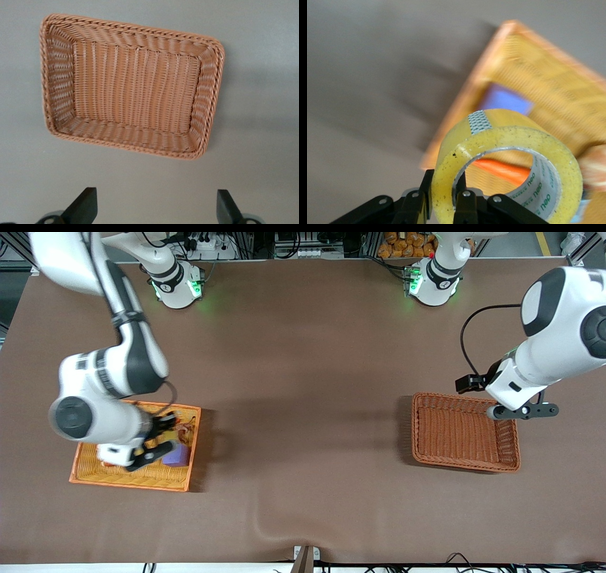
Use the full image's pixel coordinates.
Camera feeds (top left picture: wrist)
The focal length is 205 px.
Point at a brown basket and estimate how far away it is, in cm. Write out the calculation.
Location: (52, 73)
Endpoints: (42, 73), (217, 101)
Size in pixels = √((217 − 42)² + (101 − 73)²) = 177 px
True size ≈ 34.4 cm
Distance from the camera = focal length × true size / size in pixels = 205 × 34.4 / 177 = 39.8 cm
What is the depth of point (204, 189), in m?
0.525
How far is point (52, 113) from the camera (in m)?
0.428
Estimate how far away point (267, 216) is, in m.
0.539
